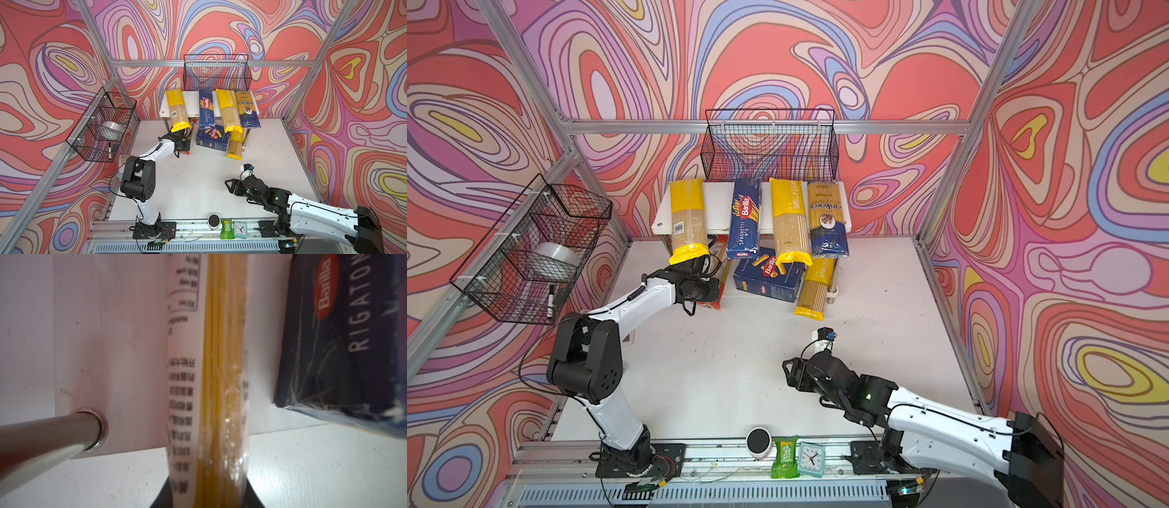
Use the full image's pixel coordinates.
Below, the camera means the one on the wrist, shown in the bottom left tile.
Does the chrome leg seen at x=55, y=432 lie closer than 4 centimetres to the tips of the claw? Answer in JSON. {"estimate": false}
